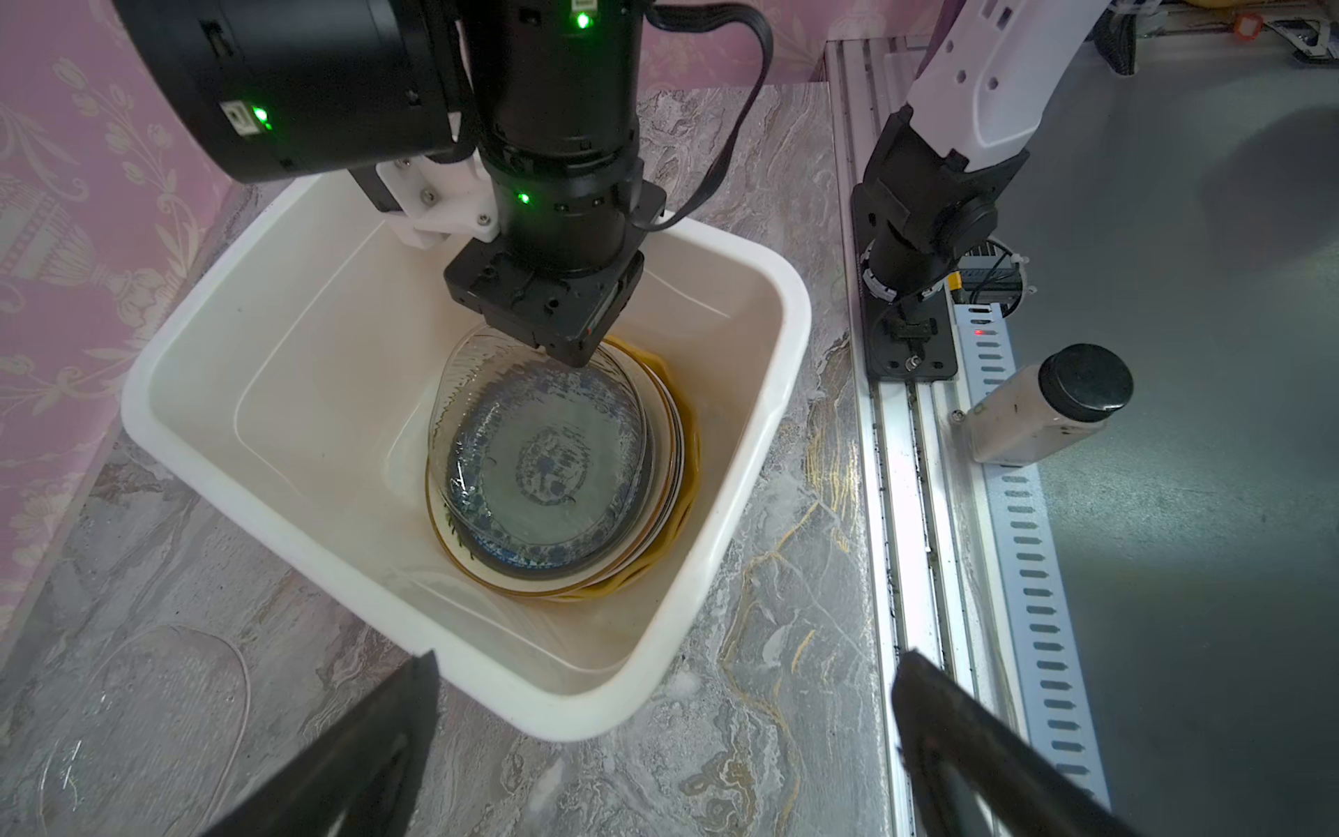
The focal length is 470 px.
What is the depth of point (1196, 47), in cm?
49.8
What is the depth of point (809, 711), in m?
0.322
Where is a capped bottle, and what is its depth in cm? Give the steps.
Location: (1044, 413)
Opposite edges: (1025, 367), (1066, 447)
Apparent span = √((1066 − 1025)² + (447 − 367)²) = 90 px
Actual span ≈ 5.6 cm
Depth = focal length × actual span / apparent span = 470 × 5.6 / 90 = 29.2 cm
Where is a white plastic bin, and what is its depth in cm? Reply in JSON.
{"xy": [789, 291], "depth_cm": 23.2}
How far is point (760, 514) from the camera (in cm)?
37.2
